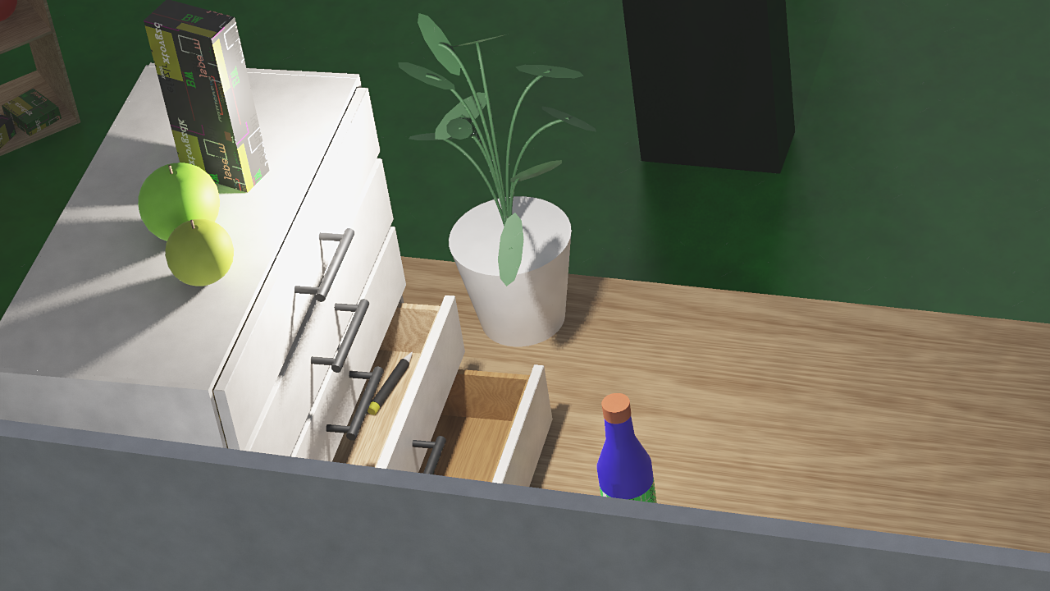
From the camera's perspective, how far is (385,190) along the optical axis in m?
3.12

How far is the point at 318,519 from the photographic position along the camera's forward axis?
2474 mm

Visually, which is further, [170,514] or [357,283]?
[357,283]

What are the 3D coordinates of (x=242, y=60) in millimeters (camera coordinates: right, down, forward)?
(-285, -237, 2835)

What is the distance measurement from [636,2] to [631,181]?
1.105 feet

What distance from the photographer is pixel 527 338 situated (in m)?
3.41

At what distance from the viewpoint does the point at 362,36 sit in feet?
16.81

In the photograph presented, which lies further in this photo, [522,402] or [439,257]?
[439,257]

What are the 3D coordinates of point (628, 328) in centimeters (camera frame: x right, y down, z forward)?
(12.7, 4.1, 342.7)

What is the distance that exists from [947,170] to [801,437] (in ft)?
4.86

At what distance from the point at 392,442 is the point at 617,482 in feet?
0.81

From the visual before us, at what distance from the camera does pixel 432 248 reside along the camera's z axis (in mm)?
4640

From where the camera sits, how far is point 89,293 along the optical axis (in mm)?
2815

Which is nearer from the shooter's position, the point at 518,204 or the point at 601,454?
the point at 601,454

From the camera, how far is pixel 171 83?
112.55 inches

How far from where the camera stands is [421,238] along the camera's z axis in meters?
4.66

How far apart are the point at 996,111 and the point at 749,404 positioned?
159.1 cm
